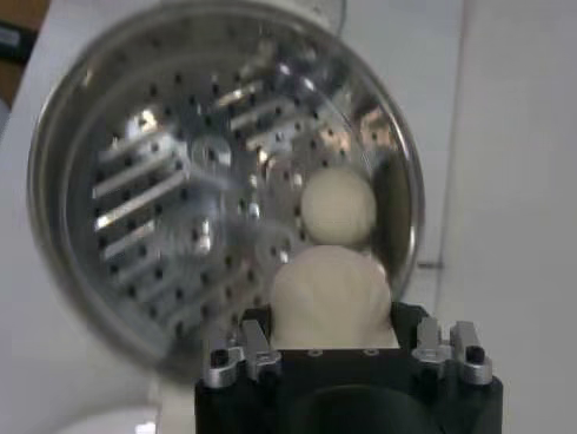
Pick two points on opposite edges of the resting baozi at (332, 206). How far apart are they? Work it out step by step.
Actual size ≈ 7.0 cm
Edge pixels: (300, 206), (376, 206)
Size in the image = 376 - 300 = 76 px
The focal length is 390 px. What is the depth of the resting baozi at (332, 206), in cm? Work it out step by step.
Distance from the camera = focal length × actual size / size in the image = 390 × 7.0 / 76 = 35.9 cm
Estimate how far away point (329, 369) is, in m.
0.153
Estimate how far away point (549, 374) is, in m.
0.421
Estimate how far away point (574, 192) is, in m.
0.445
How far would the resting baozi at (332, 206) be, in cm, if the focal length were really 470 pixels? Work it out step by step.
Distance from the camera = focal length × actual size / size in the image = 470 × 7.0 / 76 = 43.3 cm
